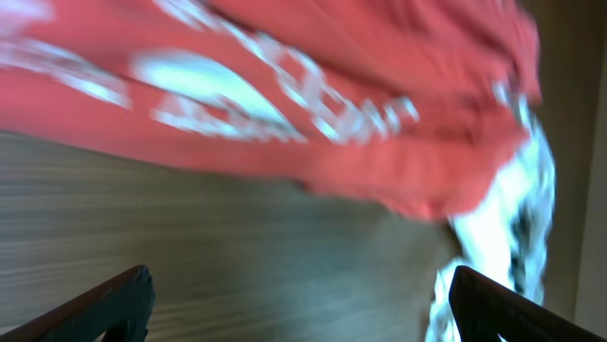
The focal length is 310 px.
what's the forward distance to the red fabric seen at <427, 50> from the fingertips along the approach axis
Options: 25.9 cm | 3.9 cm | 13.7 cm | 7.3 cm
25.9 cm
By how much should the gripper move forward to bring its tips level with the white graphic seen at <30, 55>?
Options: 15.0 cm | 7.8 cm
7.8 cm
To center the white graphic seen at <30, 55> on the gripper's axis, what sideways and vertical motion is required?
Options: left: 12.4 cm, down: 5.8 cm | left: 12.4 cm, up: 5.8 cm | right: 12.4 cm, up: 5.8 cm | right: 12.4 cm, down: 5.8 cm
left: 12.4 cm, up: 5.8 cm
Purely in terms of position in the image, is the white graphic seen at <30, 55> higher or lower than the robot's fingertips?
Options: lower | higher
higher
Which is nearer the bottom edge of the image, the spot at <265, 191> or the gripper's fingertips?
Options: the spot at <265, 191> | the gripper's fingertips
the gripper's fingertips
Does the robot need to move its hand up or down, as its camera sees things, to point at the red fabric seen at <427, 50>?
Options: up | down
up
